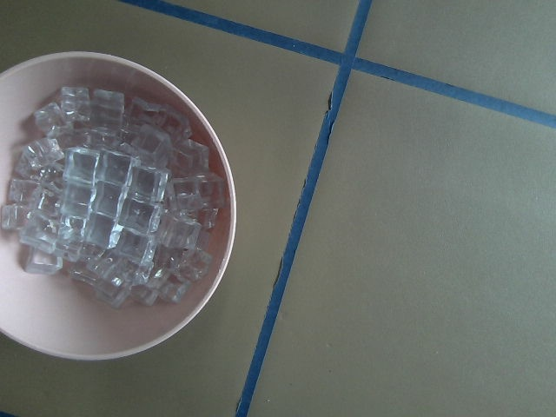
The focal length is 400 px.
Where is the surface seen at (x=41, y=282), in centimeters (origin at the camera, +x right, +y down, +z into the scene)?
(-18.8, 6.0, 31.8)

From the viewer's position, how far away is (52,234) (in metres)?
0.31

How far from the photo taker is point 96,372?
371 millimetres

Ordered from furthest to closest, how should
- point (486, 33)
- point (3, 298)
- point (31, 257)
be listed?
point (486, 33)
point (31, 257)
point (3, 298)

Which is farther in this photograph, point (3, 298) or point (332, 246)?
point (332, 246)

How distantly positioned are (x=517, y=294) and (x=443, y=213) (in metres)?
0.10

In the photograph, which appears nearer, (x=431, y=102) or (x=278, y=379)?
(x=431, y=102)

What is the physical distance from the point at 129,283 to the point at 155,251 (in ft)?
0.12

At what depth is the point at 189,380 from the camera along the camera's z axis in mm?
369

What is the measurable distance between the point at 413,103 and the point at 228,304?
0.783 ft

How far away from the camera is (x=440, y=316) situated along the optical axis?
0.36 metres

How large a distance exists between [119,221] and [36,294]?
8.8cm

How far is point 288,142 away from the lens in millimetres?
349

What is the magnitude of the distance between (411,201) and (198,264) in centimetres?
18.9

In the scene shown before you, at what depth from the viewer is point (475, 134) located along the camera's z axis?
13.56 inches

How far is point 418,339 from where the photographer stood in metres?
0.36

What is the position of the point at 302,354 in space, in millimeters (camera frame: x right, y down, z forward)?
(21, 134, 364)

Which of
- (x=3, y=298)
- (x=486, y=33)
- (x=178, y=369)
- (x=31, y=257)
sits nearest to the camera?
(x=3, y=298)

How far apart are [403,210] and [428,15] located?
16.6 cm

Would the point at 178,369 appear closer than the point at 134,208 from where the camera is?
No

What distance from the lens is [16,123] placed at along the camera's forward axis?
29.8cm

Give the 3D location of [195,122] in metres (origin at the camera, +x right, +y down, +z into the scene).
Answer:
(-0.060, -0.061, 0.287)

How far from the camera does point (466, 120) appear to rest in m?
0.34
